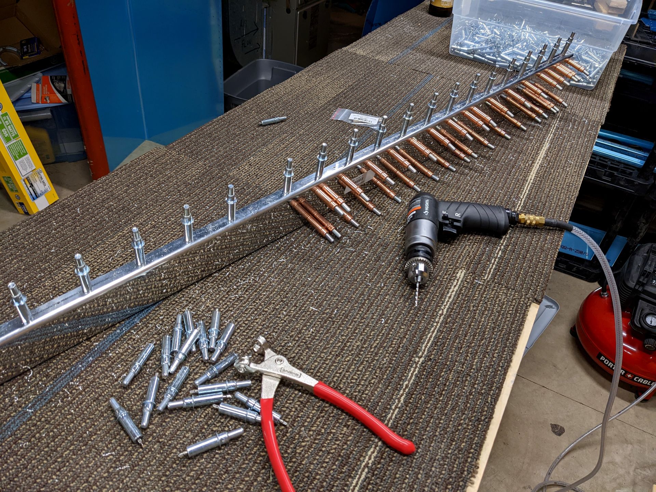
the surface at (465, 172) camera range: 89 cm
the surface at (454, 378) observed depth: 65 cm
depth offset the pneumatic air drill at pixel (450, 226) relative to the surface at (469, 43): -38 cm
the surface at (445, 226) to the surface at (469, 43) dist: 53 cm
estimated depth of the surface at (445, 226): 77 cm
